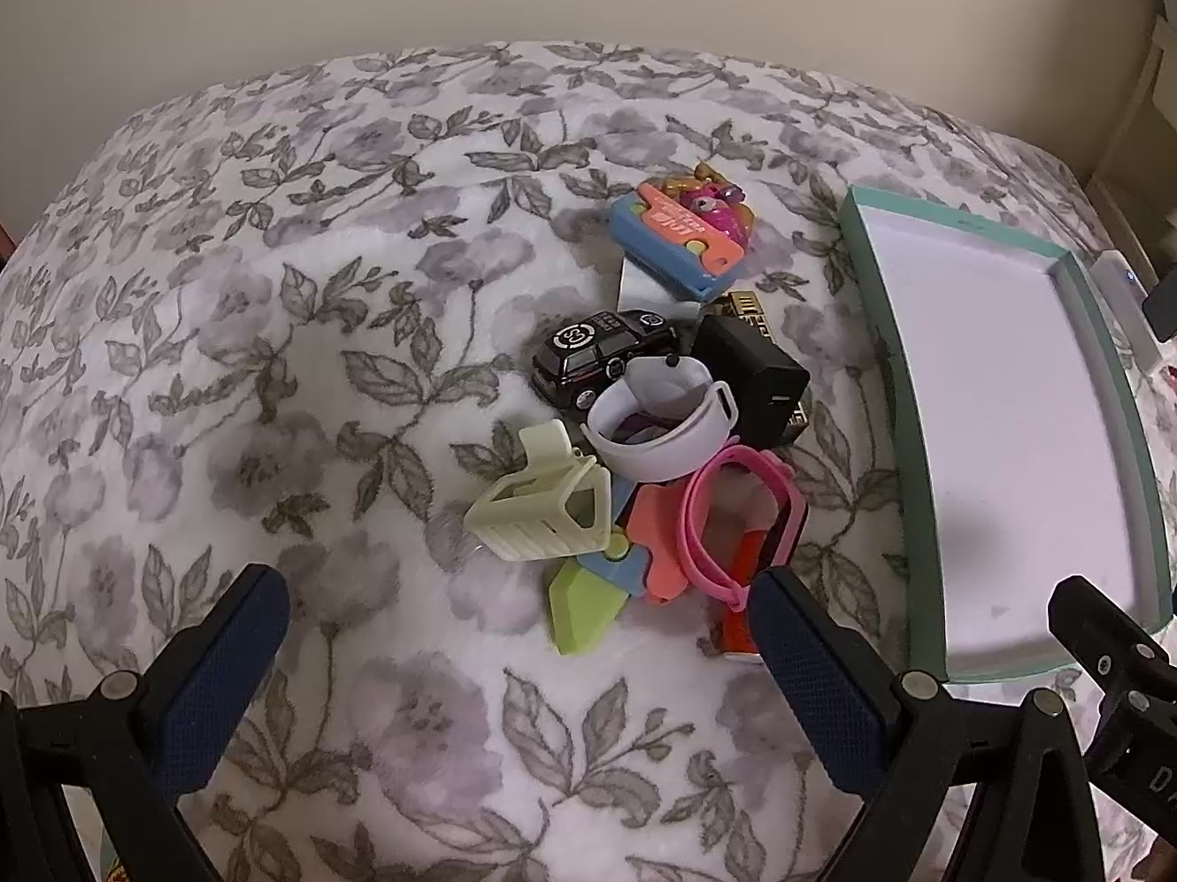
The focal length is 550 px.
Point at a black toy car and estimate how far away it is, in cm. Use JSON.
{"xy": [583, 355], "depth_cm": 23.6}
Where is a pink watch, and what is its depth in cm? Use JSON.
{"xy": [705, 574], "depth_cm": 18.5}
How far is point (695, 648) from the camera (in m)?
0.20
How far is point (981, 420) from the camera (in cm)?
22.2
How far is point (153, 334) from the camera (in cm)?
31.9
